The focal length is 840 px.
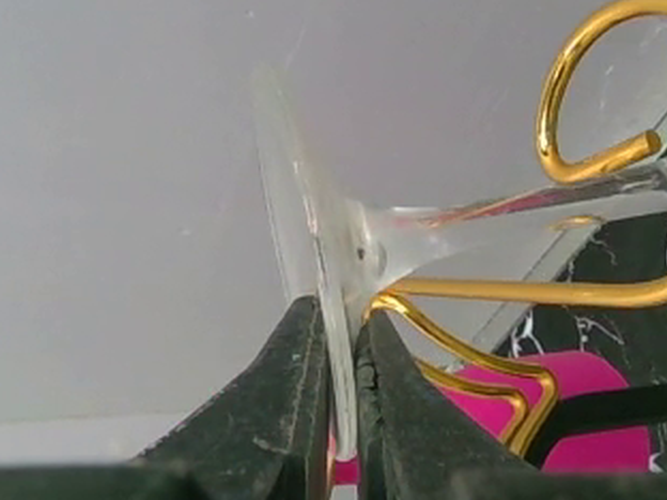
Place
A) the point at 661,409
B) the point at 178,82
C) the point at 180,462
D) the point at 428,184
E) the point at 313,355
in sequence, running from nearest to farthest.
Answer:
the point at 180,462 → the point at 313,355 → the point at 661,409 → the point at 178,82 → the point at 428,184

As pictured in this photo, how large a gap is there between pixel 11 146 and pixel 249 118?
0.382 ft

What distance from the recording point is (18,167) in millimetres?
414

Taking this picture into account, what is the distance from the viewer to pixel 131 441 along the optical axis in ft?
1.92

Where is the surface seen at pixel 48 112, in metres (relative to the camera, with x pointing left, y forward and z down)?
(0.134, 0.396, -0.065)

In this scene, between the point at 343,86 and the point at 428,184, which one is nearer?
the point at 343,86

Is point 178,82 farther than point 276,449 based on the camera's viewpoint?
Yes

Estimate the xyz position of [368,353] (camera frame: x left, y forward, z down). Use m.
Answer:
(-0.005, 0.118, 0.014)

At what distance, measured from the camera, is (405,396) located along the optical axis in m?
0.10

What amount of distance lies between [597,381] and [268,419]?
0.991 ft

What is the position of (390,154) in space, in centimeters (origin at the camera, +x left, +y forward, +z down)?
(-3.3, 48.3, -5.5)

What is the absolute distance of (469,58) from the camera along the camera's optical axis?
44.4 cm

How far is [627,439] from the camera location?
351 millimetres

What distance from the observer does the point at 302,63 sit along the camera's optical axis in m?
0.42

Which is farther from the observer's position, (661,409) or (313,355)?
(661,409)

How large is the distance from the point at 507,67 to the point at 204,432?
1.317ft

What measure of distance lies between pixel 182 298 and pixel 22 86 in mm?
184

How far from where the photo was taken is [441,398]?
101mm

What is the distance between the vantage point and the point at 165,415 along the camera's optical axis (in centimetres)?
61.2

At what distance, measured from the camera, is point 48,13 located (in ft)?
1.18

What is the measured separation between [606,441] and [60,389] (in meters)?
0.35

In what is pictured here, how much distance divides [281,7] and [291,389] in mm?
316

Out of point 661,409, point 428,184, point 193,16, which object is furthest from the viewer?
point 428,184
